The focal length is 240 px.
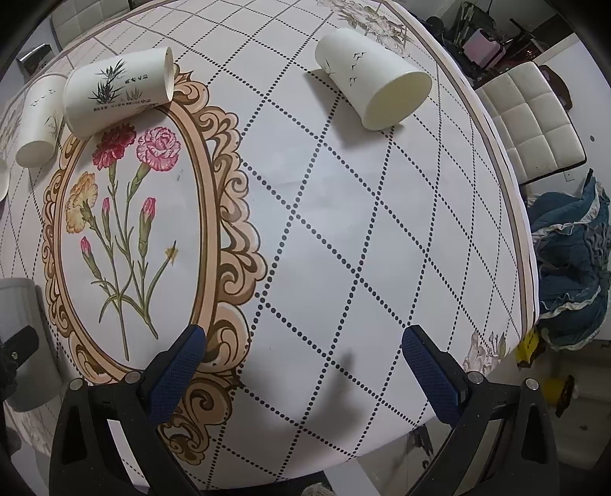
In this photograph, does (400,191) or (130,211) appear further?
(400,191)

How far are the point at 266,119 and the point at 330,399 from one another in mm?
219

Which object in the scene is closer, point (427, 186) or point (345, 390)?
point (345, 390)

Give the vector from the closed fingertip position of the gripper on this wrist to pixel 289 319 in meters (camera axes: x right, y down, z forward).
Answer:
(-0.011, 0.003, 0.022)

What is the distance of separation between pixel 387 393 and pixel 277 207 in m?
0.17

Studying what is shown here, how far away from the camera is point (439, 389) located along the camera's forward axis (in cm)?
6.9

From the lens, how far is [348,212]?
0.541 feet

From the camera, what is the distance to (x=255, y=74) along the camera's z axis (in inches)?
6.30

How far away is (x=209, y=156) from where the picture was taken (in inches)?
5.84

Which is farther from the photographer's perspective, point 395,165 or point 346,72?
point 395,165

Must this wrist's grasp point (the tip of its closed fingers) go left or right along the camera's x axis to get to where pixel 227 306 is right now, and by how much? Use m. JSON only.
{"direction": "left", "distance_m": 0.050}

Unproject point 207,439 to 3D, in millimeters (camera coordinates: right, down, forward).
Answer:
(-75, 140, 131)

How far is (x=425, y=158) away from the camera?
18.5 centimetres

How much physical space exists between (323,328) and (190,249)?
0.10m

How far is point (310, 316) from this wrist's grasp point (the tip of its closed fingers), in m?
0.03

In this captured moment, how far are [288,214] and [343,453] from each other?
0.20 metres

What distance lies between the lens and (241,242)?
149 mm

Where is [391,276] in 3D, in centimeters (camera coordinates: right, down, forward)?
(6.5, 1.3, 16.8)

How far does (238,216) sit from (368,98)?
123 mm

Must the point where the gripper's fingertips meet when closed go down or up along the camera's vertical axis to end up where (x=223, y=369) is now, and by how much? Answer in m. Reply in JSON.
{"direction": "down", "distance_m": 0.038}

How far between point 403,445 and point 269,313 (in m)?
0.19

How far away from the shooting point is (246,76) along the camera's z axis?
15.8 cm

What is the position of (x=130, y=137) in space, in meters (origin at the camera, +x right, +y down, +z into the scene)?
(-0.144, -0.101, 0.136)

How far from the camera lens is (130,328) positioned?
129mm

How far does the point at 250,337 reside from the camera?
5.74 inches
